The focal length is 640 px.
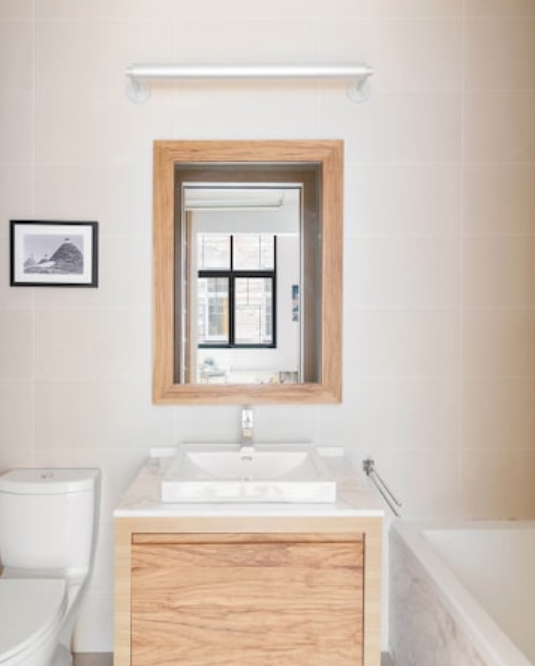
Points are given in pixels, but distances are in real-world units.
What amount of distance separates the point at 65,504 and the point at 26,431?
34cm

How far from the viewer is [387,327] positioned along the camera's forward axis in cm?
238

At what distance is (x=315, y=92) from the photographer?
92.2 inches

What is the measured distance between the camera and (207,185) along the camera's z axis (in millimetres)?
2335

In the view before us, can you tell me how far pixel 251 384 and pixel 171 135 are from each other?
3.15 ft

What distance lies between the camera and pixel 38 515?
215cm

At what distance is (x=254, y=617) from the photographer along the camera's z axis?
1.78m

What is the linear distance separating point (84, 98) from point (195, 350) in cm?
101

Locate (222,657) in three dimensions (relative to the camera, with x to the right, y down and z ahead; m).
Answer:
(-0.13, 0.89, 1.78)

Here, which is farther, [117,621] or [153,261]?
[153,261]

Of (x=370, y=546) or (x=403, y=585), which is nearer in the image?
(x=370, y=546)

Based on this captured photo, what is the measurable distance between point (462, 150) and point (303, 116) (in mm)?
594

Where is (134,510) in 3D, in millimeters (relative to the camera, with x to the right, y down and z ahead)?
(-370, 489, 1759)

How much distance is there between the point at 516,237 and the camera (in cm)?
239

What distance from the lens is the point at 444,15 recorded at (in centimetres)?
235

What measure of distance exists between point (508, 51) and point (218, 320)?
1.44 metres

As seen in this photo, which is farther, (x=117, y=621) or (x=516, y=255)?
(x=516, y=255)

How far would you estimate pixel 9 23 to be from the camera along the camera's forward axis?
229 cm

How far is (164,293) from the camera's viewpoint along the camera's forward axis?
91.6 inches

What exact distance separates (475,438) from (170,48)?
182 cm

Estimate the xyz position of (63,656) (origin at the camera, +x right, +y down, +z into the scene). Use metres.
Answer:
(-0.69, 1.09, 2.15)
